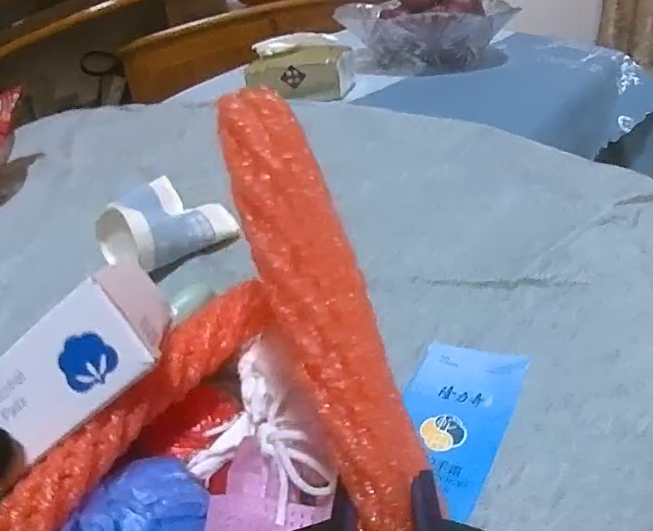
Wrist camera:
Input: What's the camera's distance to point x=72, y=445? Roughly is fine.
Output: 129 millimetres
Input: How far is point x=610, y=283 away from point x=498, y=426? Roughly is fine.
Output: 122 millimetres
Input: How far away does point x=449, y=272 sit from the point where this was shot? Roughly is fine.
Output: 278 millimetres
